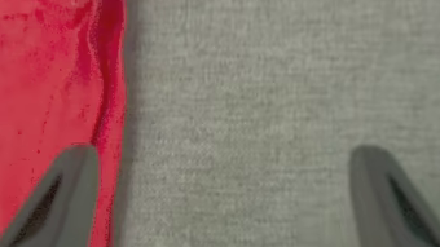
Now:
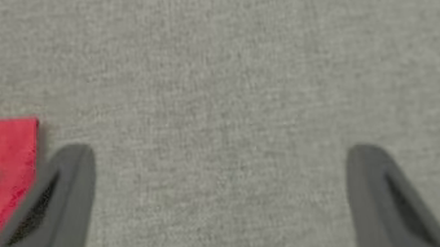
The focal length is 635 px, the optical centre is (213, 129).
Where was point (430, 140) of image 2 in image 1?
out of view
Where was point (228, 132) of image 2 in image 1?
out of view
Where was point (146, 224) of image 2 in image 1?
out of view
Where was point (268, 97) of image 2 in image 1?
out of view
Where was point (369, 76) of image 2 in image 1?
out of view
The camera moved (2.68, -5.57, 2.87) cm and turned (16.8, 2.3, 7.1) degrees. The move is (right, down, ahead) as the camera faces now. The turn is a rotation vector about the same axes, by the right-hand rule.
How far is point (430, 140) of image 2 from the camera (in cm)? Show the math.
In image 1: out of view, so can't triangulate
Depth by eye ≈ 17.6 cm
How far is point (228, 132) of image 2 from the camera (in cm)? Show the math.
In image 1: out of view, so can't triangulate
Depth by eye ≈ 18.8 cm
